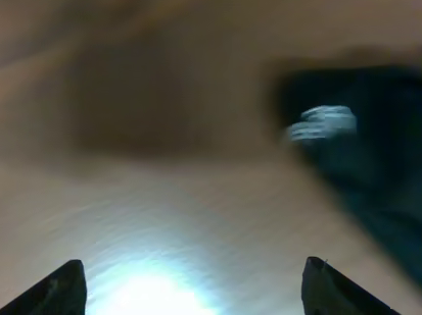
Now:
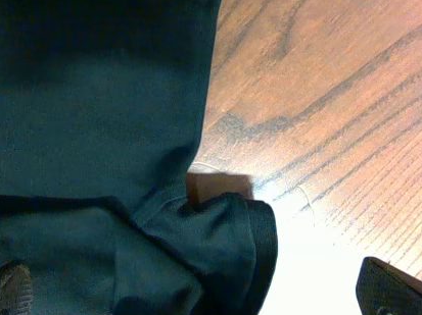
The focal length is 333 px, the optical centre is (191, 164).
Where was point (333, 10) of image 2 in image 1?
out of view
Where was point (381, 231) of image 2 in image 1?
out of view
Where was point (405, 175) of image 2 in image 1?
out of view
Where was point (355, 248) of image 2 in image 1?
out of view
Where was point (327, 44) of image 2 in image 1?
out of view
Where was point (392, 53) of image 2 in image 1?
out of view
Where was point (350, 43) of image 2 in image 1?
out of view
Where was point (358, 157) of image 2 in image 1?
out of view
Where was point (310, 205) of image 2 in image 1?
out of view
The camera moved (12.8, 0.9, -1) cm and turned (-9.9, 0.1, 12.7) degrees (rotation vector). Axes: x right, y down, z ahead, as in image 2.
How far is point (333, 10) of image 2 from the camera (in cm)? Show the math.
Same point in image 1: out of view, so can't triangulate
Estimated depth ≈ 18.9 cm
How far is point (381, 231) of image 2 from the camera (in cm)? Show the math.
Same point in image 1: out of view, so can't triangulate
Estimated depth ≈ 22.5 cm
